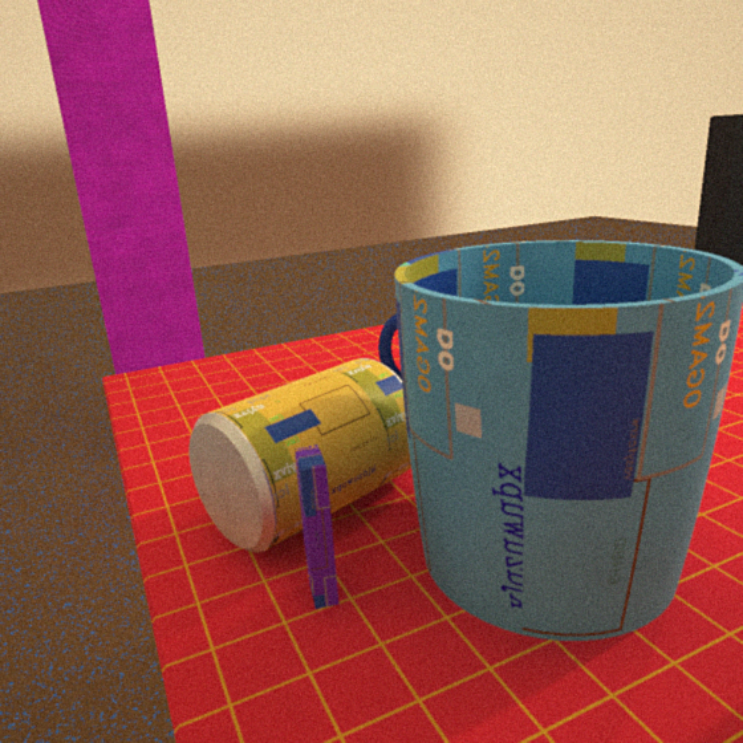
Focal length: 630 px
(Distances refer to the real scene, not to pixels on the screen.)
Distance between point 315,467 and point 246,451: 0.047 m
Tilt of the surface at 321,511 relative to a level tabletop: 90°
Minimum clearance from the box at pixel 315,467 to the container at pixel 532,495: 0.039 m
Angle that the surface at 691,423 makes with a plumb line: 3°
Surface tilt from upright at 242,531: 0°
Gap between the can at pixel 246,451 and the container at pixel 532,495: 0.019 m
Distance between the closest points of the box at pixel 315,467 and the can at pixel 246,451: 0.012 m
